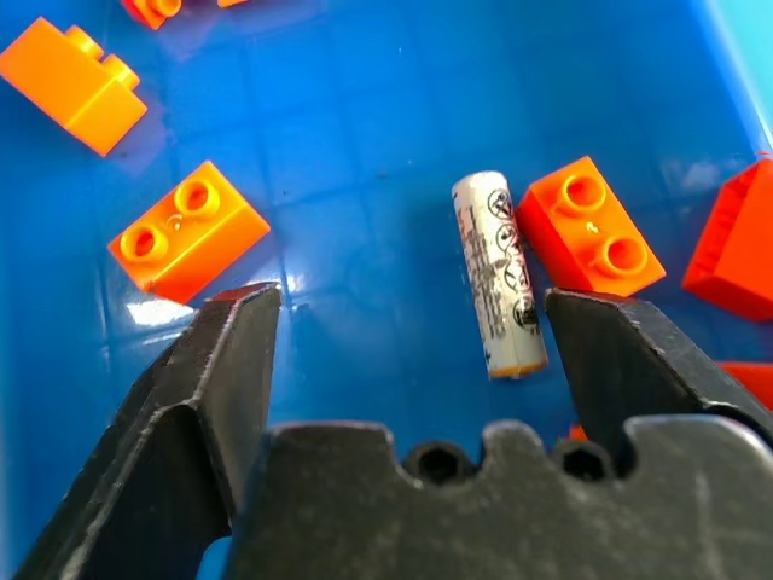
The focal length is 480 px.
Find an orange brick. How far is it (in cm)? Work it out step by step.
Location: (591, 225)
Endpoints: (544, 265), (626, 211)
Apparent span = sqrt((626 - 544)^2 + (265 - 211)^2) = 98 px
Physical span ≈ 2.2 cm
Depth = focal length * physical span / apparent span = 480 * 2.2 / 98 = 10.8 cm
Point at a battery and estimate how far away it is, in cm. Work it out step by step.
Location: (495, 273)
Endpoints: (477, 173), (519, 376)
Apparent span = sqrt((519 - 477)^2 + (376 - 173)^2) = 207 px
Physical span ≈ 4.7 cm
Depth = focal length * physical span / apparent span = 480 * 4.7 / 207 = 10.9 cm
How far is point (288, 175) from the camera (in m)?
0.129
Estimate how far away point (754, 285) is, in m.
0.098
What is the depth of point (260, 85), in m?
0.136
